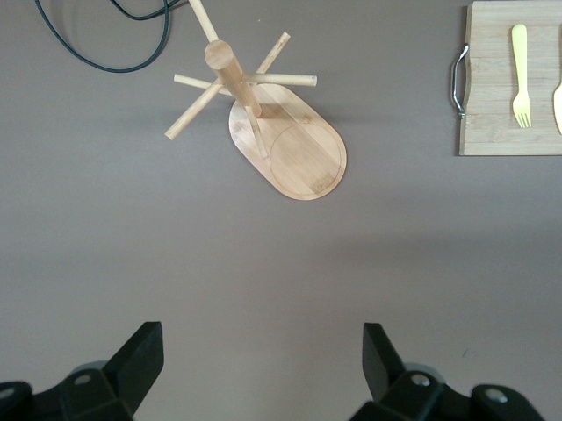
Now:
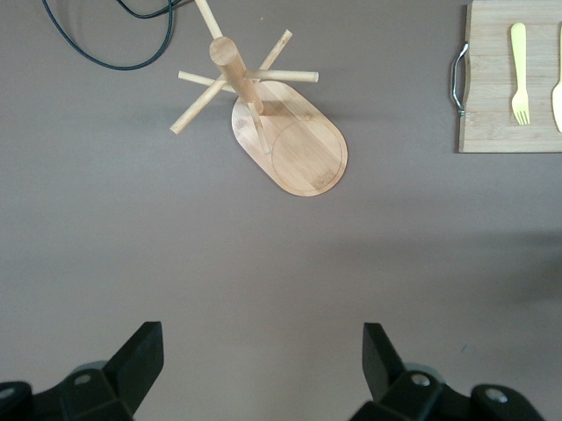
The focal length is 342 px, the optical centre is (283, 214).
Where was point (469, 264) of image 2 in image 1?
[470, 268]
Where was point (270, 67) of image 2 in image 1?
[268, 71]
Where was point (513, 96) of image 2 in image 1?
[514, 98]
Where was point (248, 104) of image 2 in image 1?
[246, 108]
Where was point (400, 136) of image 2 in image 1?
[400, 139]
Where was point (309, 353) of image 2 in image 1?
[308, 358]
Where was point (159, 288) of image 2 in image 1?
[156, 294]
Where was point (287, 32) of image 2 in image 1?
[285, 34]
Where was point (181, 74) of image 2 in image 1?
[176, 77]
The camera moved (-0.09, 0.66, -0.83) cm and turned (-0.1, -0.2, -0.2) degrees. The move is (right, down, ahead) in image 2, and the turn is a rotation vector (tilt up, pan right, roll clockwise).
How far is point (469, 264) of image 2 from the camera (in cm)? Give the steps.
Match in image 1: (470, 268)
Lens distortion: small
Without the rotation = (470, 268) rotated by (0.1, 0.2, 0.2) degrees = (471, 268)
Shift in y = 268 - 264 = 4 px, too small to triangulate
Depth by eye ≈ 60.6 cm
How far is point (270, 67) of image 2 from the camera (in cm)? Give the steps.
Match in image 1: (268, 71)
Lens distortion: small
Without the rotation = (268, 71) rotated by (0.1, 0.2, 0.2) degrees = (270, 70)
Shift in y = 70 - 67 = 3 px, too small to triangulate
Depth by eye ≈ 57.0 cm
